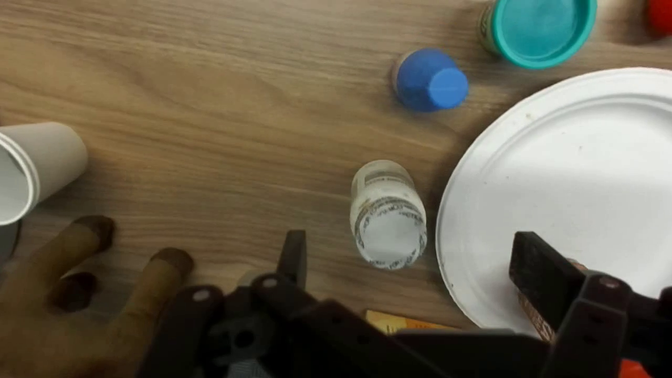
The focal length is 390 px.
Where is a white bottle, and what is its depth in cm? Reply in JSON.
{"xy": [388, 216], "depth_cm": 20.7}
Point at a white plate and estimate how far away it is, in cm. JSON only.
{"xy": [563, 172], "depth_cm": 27.7}
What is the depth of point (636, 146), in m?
0.268
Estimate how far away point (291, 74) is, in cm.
26.7
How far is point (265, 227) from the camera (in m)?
0.306
